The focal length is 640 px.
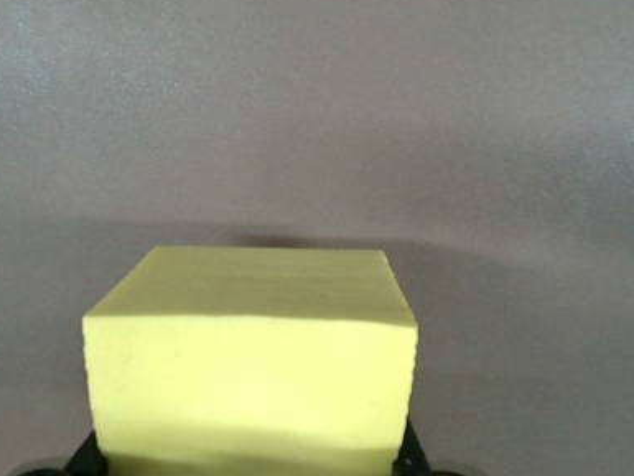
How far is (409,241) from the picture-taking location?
0.721 ft

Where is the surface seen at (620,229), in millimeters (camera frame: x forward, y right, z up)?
(218, 102, 3)

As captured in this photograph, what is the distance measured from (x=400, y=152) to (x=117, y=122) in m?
0.097

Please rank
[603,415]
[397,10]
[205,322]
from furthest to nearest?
[603,415] → [397,10] → [205,322]

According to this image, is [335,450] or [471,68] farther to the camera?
[471,68]

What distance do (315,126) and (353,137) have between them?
0.044ft

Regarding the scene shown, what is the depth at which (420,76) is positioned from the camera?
0.210 meters

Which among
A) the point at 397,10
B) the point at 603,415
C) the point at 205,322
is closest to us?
the point at 205,322

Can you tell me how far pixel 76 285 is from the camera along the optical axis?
22.5 centimetres

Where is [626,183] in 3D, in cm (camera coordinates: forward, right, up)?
(21.5, 10.3, 1.8)

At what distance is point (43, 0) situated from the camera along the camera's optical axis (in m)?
0.208

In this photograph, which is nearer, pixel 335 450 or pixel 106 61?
pixel 335 450

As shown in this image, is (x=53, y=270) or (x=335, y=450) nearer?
(x=335, y=450)

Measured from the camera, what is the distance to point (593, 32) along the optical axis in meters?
0.206

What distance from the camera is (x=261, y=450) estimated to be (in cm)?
12.5

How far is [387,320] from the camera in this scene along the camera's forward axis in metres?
0.121

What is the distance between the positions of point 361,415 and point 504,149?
0.122m

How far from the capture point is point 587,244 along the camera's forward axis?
219 mm

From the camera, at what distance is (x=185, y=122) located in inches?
8.43

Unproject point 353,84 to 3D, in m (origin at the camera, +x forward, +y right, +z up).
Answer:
(0.211, 0.012, 0.051)

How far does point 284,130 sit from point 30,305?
4.36 inches

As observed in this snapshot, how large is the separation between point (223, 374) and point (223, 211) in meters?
0.106

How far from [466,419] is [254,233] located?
3.94 inches
